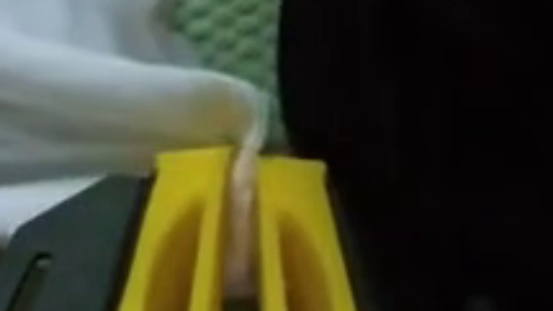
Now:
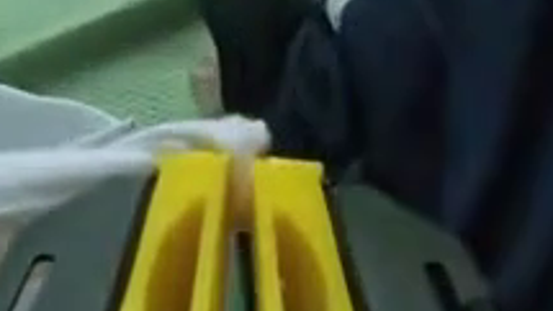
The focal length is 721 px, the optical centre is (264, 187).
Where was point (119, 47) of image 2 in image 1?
out of view
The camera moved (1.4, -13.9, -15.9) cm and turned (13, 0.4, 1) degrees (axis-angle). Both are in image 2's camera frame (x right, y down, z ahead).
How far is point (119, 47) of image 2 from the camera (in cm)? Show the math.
Match in image 1: out of view, so can't triangulate
Depth by eye ~ 47.7 cm
